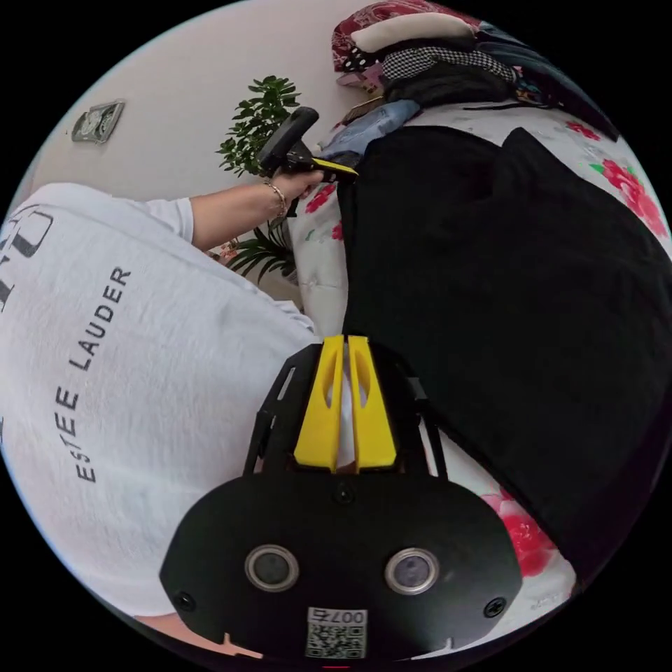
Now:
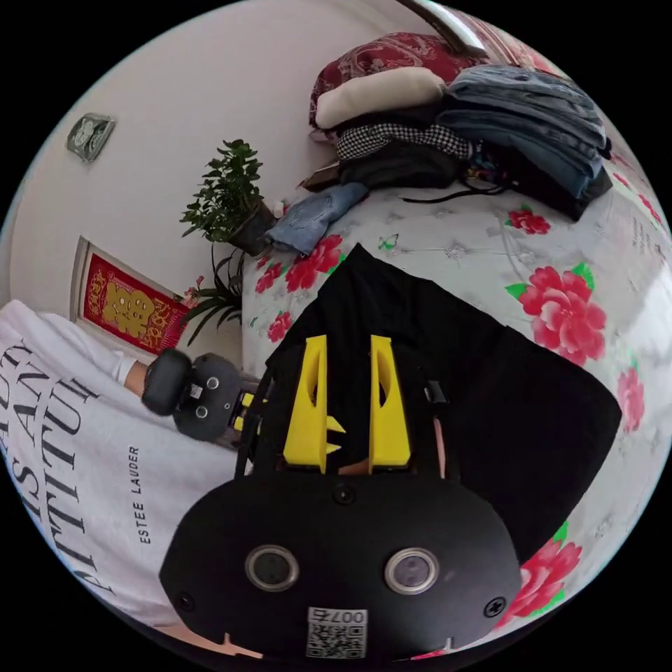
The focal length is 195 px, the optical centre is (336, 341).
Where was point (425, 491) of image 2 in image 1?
on the gripper
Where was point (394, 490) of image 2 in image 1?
on the gripper
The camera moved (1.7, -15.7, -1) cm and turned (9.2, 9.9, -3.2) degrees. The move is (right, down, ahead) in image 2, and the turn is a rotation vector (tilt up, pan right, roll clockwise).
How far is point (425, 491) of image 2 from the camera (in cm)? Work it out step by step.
Match in image 1: it moves with the camera, so can't triangulate
Depth ≈ 4.3 cm
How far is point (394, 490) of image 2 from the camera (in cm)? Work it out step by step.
Match in image 1: it moves with the camera, so can't triangulate
Depth ≈ 4.4 cm
